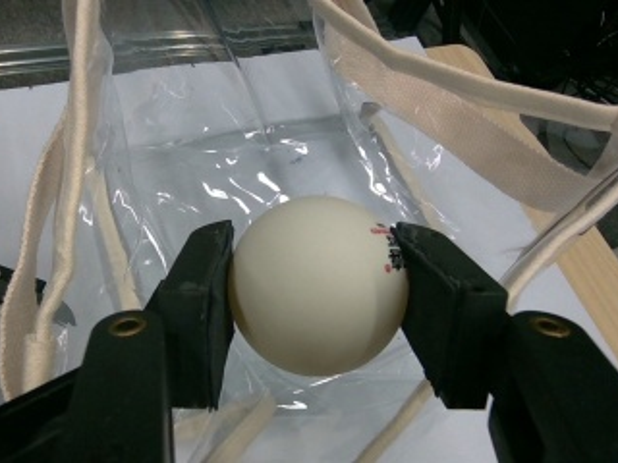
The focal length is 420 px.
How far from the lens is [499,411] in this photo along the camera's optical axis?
0.234 ft

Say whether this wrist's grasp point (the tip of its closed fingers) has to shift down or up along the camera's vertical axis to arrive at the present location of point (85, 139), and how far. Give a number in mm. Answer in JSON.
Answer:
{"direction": "up", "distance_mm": 32}

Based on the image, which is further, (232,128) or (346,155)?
(346,155)

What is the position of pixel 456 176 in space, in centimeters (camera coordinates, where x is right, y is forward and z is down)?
(13.2, 38.9, -5.0)

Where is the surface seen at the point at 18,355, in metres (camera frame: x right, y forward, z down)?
(-0.091, 0.125, 0.039)

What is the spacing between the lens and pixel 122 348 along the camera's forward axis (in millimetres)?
61

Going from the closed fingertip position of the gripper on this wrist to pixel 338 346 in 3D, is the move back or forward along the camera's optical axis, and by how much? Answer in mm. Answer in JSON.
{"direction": "back", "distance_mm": 30}

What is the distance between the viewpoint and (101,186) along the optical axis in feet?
0.929

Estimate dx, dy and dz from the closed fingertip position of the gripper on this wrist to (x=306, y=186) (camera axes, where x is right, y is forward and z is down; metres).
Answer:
(-0.004, 0.227, -0.043)

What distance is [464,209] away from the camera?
1.231ft

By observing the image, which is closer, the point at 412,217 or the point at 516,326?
the point at 516,326

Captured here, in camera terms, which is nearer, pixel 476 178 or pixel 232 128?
pixel 232 128

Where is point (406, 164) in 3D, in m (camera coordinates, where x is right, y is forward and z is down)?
(0.085, 0.376, -0.059)

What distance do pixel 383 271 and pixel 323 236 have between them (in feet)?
0.046

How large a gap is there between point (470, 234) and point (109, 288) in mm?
287

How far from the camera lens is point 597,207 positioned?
136 millimetres

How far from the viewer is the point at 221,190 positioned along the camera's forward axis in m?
0.316

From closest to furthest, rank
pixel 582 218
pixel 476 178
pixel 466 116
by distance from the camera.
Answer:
1. pixel 582 218
2. pixel 466 116
3. pixel 476 178

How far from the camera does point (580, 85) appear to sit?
159.8 centimetres

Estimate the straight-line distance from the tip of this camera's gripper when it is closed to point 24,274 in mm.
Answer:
94

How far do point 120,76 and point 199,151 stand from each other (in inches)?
3.62

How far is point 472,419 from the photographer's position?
11.78 inches

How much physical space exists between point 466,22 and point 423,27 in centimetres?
13.8

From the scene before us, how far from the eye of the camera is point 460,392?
7.7 centimetres

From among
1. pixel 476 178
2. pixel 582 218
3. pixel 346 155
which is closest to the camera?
pixel 582 218

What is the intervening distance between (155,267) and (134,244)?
0.022 meters

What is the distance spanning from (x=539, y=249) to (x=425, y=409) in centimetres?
19.8
